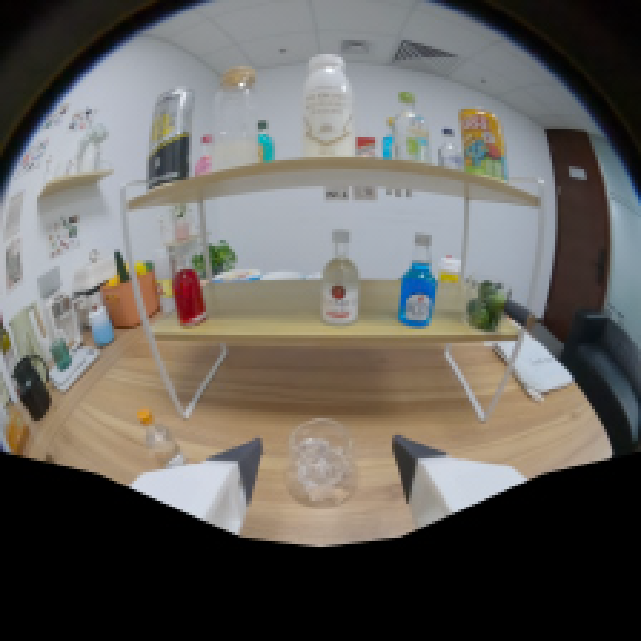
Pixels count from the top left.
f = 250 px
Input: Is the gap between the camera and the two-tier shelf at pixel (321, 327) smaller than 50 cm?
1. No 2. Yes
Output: 2. Yes
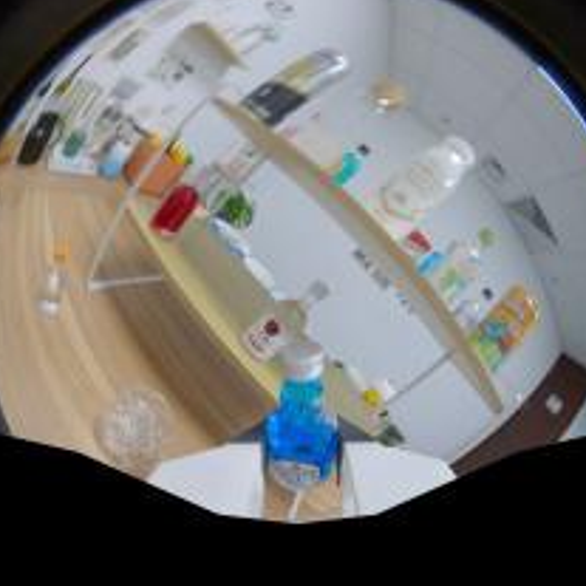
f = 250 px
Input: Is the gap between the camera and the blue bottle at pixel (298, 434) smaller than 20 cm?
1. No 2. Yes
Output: 2. Yes
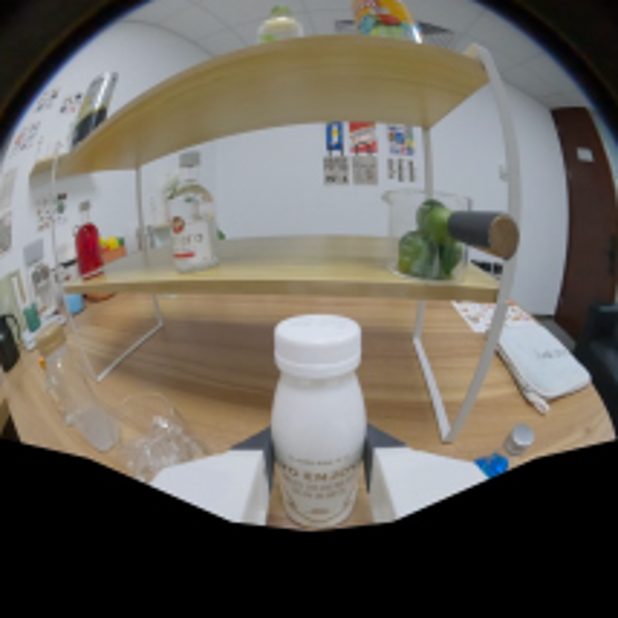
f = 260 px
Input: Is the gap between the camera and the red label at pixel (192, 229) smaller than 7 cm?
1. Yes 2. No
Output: 2. No
